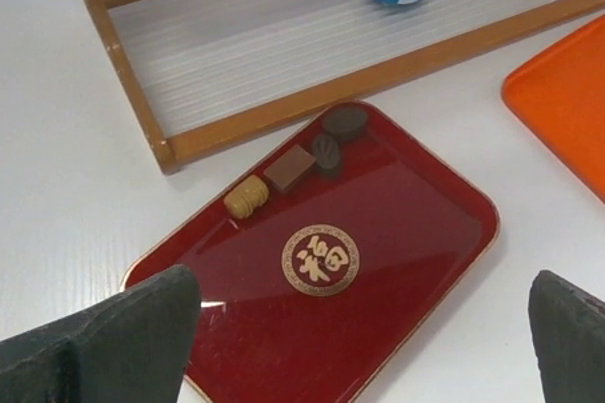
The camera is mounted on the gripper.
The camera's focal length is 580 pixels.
the brown chocolate @ [285, 172] distance along gripper axis - 0.214 meters
the red tray @ [293, 346] offset left or right of the fingertips - Left by 0.056 meters
the brown chocolate @ [285, 172] left/right of gripper - Left
the red tray @ [293, 346] along-axis distance ahead of gripper - 0.093 meters
